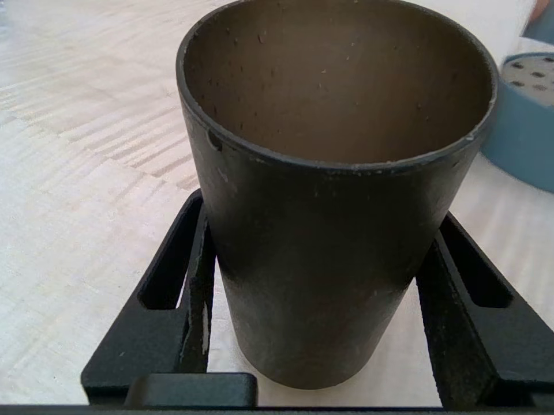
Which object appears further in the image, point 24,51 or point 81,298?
point 24,51

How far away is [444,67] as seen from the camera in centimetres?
11.0

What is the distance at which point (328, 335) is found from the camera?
125 millimetres

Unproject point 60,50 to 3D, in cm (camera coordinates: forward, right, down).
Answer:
(48.0, -27.6, -20.1)

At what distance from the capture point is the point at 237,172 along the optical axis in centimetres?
8.3

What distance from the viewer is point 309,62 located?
0.14 metres

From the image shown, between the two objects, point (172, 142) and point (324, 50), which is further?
point (172, 142)

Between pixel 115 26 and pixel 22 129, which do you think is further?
pixel 115 26

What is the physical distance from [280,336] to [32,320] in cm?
14.1

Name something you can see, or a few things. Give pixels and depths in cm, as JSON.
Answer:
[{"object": "cup", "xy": [333, 230], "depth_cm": 8.4}]

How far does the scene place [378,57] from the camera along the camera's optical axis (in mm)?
128

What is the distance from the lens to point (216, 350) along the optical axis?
17.0cm

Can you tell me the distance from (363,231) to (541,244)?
20.2 centimetres

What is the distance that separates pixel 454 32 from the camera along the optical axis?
0.342 feet

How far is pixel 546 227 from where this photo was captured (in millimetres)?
238

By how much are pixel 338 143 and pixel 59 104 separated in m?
0.34

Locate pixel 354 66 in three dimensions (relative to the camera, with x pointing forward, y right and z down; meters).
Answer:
(0.134, 0.027, -0.050)

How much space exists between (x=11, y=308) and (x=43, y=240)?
0.05m
